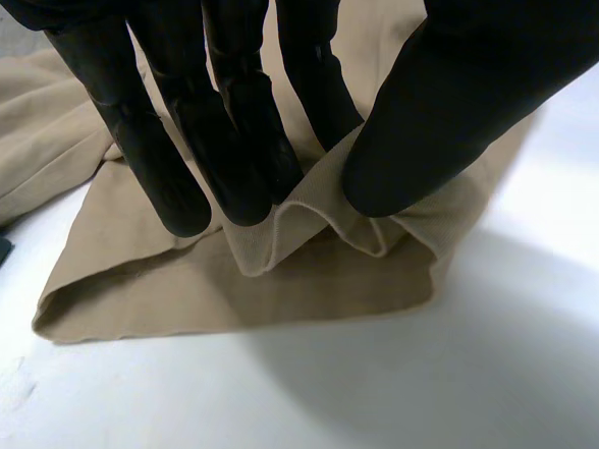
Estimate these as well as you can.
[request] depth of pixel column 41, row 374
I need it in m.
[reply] Pixel column 41, row 374 sits about 0.199 m away.
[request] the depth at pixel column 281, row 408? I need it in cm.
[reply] 15.0 cm from the camera.
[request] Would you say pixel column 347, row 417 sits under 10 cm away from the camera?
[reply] No.
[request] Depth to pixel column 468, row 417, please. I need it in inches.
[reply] That's 5.1 in.
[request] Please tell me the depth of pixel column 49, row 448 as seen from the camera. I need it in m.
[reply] 0.174 m.
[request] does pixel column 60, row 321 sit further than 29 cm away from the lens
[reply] No.
